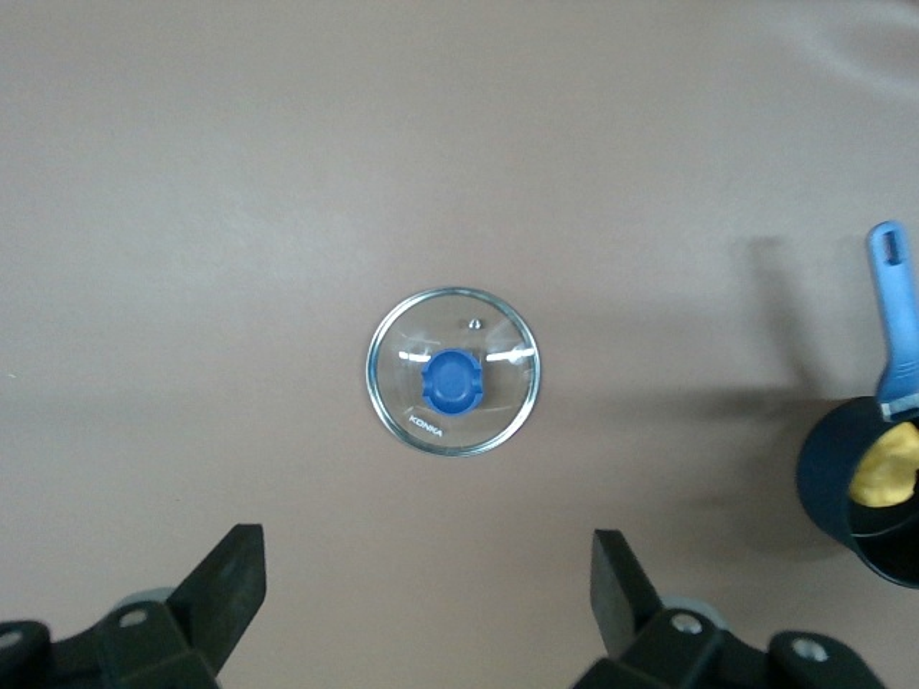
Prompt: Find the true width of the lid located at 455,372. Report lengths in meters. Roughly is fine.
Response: Best guess: 0.17 m.

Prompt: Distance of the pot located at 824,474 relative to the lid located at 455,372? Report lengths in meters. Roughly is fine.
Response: About 0.37 m, straight-line.

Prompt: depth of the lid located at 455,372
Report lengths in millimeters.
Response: It's 504 mm away.

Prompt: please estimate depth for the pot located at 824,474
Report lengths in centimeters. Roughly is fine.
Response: Close to 53 cm.

